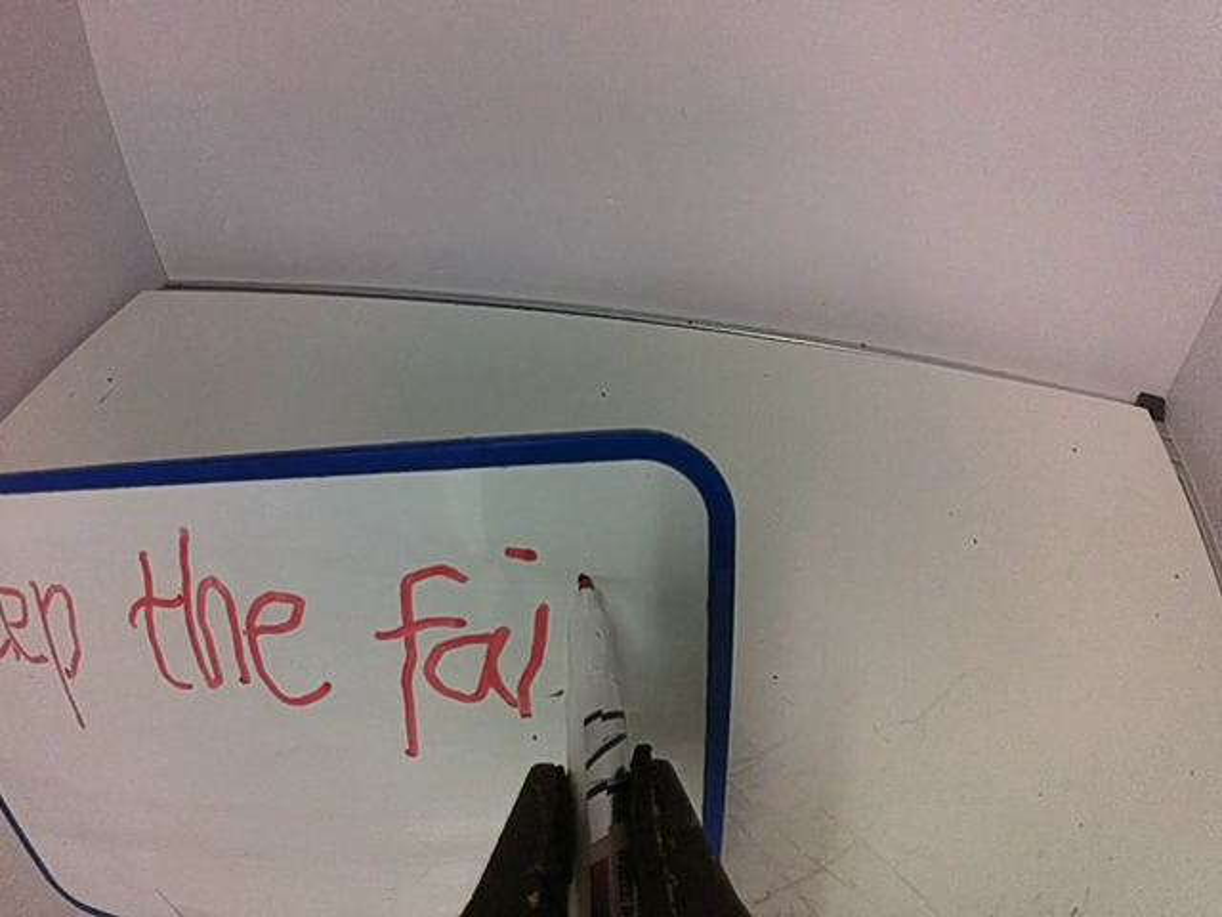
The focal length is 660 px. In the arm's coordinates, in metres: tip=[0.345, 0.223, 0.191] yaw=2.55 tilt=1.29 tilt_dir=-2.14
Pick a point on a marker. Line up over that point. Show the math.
Marker: at (600, 759)
Going straight down, the gripper lands at: (610, 792)
Offset right in the image ~ -0.001 m
Offset up in the image ~ 0.002 m
Image right, in the arm's axes = (cos(yaw), sin(yaw)) = (cos(2.55), sin(2.55)) = (-0.830, 0.558)
Image up, in the arm's axes = (-sin(yaw), cos(yaw)) = (-0.558, -0.830)
Move = offset right * image right + offset up * image up = -0.001 * (-0.830, 0.558) + 0.002 * (-0.558, -0.830) = (0.000, -0.002) m
New position = tip + move = (0.345, 0.223) + (0.000, -0.002) = (0.345, 0.221) m
Length of the move = sqrt(0.000**2 + (-0.002)**2) = 0.002 m
Lined up already (within 0.02 m)? 0.002 < 0.02, so yes
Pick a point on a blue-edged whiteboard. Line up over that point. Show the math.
Blue-edged whiteboard: at (302, 736)
Going straight down, the gripper lands at: (610, 792)
Offset right in the image ~ -0.086 m
Offset up in the image ~ 0.030 m
Image right, in the arm's axes = (cos(yaw), sin(yaw)) = (cos(2.55), sin(2.55)) = (-0.830, 0.558)
Image up, in the arm's axes = (-sin(yaw), cos(yaw)) = (-0.558, -0.830)
Move = offset right * image right + offset up * image up = -0.086 * (-0.830, 0.558) + 0.030 * (-0.558, -0.830) = (0.055, -0.073) m
New position = tip + move = (0.345, 0.223) + (0.055, -0.073) = (0.400, 0.150) m
Length of the move = sqrt(0.055**2 + (-0.073)**2) = 0.091 m
Lined up already (within 0.02 m)? 0.091 >= 0.02, so no
